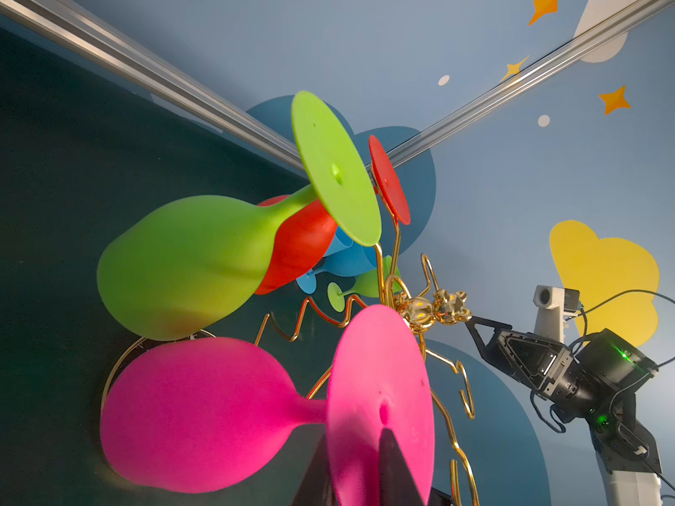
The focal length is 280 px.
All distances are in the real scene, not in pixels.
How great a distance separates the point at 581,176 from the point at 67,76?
2.994ft

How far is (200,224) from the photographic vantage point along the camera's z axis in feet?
0.56

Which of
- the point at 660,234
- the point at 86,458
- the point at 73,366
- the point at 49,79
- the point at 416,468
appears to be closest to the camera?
the point at 416,468

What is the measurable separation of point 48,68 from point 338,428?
47.9cm

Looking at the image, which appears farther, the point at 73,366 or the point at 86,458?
the point at 73,366

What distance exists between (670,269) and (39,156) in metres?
1.04

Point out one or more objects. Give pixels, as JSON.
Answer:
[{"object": "pink wine glass", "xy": [203, 416]}]

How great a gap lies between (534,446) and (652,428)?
0.24m

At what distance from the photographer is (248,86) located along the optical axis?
19.73 inches

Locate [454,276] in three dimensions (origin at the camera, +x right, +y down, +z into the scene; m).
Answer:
(0.327, 0.065, 0.770)

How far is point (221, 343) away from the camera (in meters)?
0.15

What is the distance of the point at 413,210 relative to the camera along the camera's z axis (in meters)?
0.83

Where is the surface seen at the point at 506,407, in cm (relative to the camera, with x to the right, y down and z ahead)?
(45.1, 38.5, 69.6)

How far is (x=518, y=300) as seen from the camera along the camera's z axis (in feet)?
2.27

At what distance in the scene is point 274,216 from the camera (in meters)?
0.18

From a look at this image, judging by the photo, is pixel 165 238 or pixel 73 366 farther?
pixel 73 366

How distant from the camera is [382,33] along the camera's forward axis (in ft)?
1.58

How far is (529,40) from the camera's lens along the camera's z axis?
597mm
